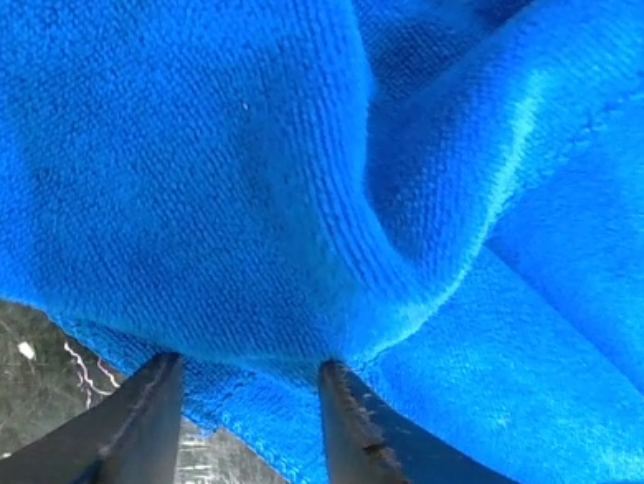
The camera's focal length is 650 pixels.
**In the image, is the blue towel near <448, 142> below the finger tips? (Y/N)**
N.

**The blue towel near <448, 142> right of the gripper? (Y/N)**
Y.

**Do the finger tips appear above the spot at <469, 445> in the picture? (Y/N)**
Y.

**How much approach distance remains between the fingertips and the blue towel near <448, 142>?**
2.1cm.

